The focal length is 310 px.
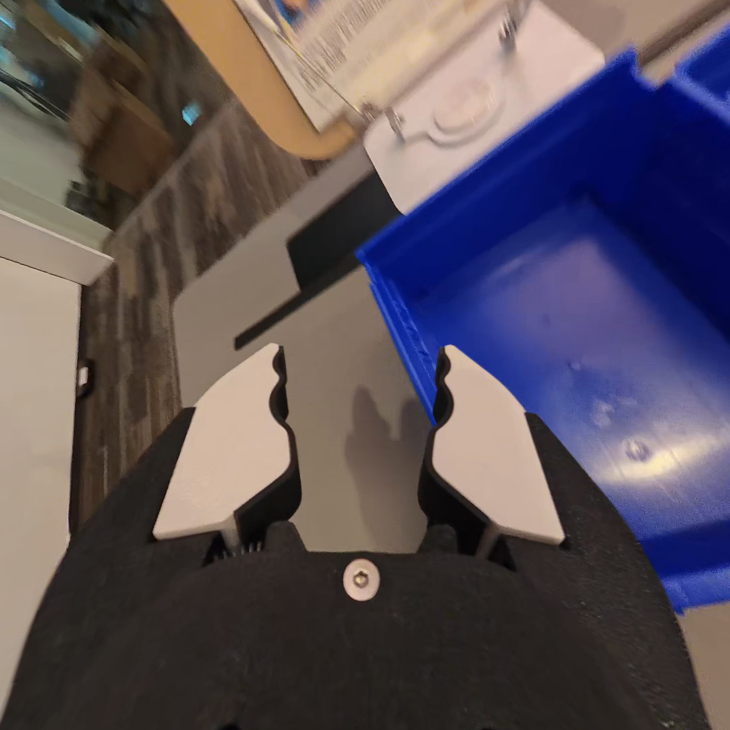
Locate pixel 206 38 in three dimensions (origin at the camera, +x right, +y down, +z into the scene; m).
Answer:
(-0.106, -0.219, 0.205)

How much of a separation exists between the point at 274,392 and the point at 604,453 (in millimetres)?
261

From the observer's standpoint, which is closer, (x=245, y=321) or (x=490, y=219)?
(x=490, y=219)

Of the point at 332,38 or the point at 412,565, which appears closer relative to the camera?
the point at 412,565

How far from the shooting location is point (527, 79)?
1.052 ft

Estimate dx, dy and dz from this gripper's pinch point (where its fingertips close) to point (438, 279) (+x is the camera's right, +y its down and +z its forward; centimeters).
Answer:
(7.8, -8.2, 17.7)

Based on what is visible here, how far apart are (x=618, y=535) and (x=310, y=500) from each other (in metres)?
0.330

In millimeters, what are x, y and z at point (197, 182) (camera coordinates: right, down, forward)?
(-1182, -1286, 2156)

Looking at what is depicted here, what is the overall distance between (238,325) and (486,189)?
0.378 meters

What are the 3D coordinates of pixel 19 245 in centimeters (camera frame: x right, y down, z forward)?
(-256.5, -88.7, 227.2)

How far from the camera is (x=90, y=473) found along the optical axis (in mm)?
2036

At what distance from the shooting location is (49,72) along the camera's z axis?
2.967m

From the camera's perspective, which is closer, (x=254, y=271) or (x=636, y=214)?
(x=636, y=214)

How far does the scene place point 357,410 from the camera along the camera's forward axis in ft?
1.125

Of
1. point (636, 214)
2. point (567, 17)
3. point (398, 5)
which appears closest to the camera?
point (398, 5)

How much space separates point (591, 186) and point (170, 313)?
2.238m

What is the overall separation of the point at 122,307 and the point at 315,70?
2792 mm

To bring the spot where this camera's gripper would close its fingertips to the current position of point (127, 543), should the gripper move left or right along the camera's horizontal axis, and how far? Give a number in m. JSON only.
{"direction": "left", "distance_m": 0.043}

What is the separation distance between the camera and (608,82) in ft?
0.645

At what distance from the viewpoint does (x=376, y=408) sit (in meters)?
0.333

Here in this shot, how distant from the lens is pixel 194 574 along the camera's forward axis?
0.164 feet

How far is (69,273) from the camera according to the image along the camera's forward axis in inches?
101.48

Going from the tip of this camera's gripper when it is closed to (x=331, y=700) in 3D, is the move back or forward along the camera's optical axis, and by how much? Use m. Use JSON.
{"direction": "back", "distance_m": 0.106}

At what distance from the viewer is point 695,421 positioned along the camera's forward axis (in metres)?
0.216

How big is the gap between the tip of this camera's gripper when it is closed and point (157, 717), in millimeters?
121

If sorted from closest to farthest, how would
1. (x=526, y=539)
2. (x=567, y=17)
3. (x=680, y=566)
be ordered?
1. (x=526, y=539)
2. (x=680, y=566)
3. (x=567, y=17)

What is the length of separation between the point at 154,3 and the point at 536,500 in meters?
5.887
